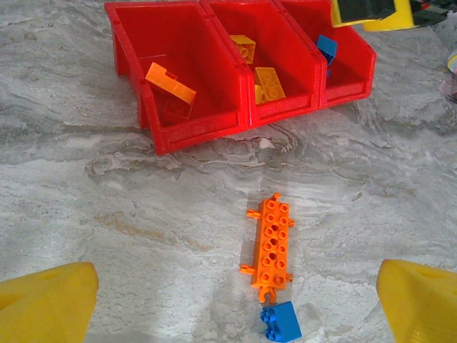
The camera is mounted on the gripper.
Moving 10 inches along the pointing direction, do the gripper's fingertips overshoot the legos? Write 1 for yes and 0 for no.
1
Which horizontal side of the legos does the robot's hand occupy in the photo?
Left
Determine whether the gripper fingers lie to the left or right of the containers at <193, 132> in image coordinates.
Right
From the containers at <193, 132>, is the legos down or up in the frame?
Down
